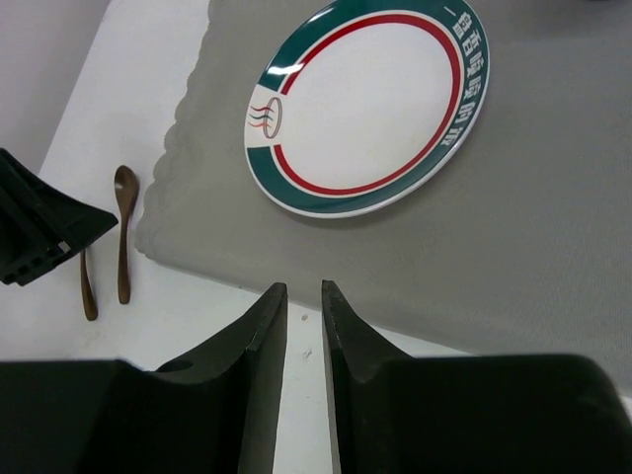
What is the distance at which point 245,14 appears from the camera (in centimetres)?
41.1

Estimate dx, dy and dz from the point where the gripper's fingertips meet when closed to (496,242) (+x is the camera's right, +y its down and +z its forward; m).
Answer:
(0.112, -0.018, 0.083)

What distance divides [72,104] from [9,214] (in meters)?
0.39

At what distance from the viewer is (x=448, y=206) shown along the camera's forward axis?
253 millimetres

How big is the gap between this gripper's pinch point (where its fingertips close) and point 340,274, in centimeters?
13.3

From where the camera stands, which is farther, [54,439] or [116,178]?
[116,178]

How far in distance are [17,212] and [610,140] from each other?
403 millimetres

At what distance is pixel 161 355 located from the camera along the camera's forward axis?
14.03 inches

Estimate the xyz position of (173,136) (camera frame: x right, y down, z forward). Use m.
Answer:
(-0.151, -0.107, 0.405)

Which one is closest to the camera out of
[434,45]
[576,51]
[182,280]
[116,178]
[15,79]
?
[576,51]

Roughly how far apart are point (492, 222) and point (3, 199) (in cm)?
34.6

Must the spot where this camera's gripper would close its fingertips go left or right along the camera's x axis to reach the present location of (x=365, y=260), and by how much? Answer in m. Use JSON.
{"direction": "right", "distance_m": 0.039}

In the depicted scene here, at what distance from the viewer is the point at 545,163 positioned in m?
0.23

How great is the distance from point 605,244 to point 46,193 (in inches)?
16.03

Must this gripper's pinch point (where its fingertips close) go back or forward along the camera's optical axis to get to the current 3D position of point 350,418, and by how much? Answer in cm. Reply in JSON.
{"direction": "back", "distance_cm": 9.9}

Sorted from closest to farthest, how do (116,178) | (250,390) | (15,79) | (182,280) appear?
1. (250,390)
2. (182,280)
3. (116,178)
4. (15,79)

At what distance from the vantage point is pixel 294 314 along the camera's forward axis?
0.30m

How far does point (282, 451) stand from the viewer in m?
0.27

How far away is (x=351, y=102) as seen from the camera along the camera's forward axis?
0.31 meters

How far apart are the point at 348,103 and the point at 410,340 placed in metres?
0.19

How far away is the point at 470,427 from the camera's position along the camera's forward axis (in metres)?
0.03

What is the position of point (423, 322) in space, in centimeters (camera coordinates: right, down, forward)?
(6.6, 5.2, 24.5)

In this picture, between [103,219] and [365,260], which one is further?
[103,219]

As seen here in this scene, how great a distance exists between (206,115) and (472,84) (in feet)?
0.85

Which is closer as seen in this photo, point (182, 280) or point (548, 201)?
point (548, 201)

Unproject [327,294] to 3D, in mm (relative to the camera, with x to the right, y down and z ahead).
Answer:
(3, 18, 128)

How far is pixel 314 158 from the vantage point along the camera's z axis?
31.4 centimetres
